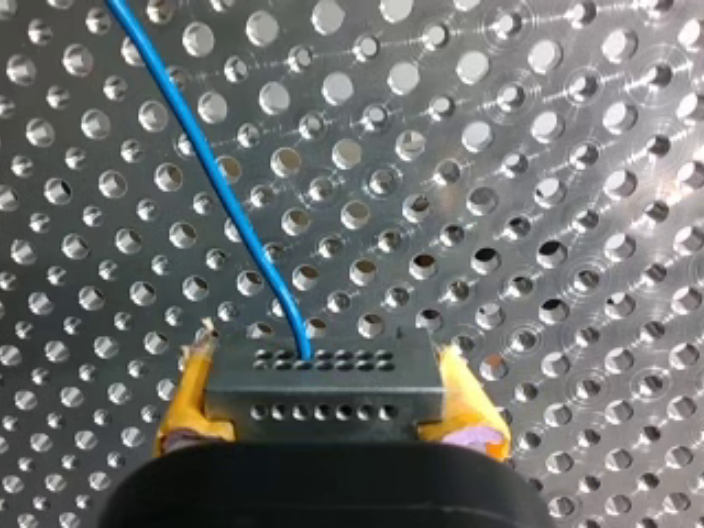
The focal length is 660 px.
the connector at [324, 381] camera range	11.7 centimetres
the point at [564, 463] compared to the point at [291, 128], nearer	the point at [291, 128]
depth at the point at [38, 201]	22.5 centimetres
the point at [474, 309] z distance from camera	22.5 centimetres
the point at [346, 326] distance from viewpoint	23.2 centimetres
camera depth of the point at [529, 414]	23.7 centimetres
